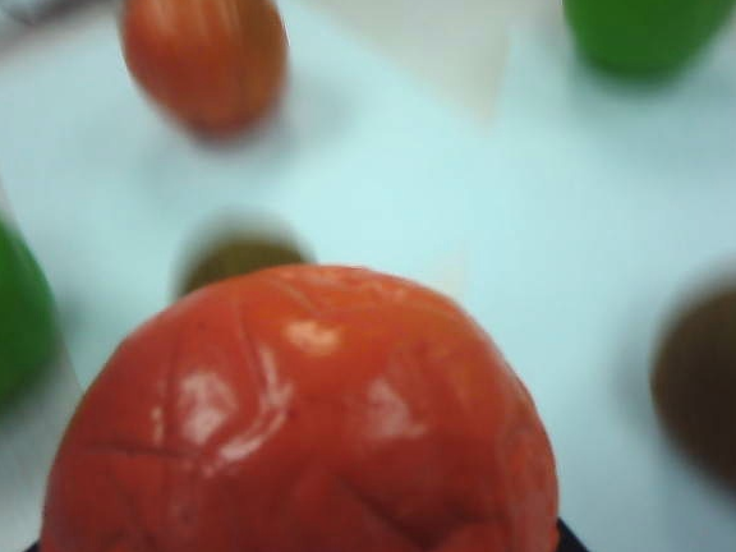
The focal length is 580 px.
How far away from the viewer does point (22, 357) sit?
0.648 ft

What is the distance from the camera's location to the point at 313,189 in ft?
0.90

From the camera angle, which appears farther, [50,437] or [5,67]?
[5,67]

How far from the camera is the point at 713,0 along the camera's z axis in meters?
0.25

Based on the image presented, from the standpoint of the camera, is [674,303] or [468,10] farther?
[468,10]

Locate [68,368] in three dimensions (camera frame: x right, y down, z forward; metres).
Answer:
(-0.116, 0.036, 0.227)

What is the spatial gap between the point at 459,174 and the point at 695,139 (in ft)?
0.35

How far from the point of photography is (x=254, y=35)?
26.1 cm

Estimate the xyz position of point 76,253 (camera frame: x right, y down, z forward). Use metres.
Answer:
(-0.132, -0.010, 0.265)

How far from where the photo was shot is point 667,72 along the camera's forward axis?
27.9 centimetres

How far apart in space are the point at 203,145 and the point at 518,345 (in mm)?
192

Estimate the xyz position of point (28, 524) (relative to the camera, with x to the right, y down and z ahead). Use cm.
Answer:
(-11.1, 8.1, 19.2)

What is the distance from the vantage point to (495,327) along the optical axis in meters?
0.22

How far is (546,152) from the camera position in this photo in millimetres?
271

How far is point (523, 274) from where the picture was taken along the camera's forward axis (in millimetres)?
230

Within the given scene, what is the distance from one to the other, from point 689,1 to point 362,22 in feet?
0.61

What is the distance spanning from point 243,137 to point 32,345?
0.15 metres

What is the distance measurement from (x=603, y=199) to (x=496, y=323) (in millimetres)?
79

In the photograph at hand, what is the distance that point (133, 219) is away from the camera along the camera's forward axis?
27.4cm

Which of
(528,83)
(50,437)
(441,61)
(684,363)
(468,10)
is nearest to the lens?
(684,363)

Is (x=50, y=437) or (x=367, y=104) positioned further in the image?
(x=367, y=104)

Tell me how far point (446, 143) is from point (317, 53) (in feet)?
0.38

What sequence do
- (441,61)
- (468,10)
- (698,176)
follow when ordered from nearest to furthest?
(698,176)
(441,61)
(468,10)
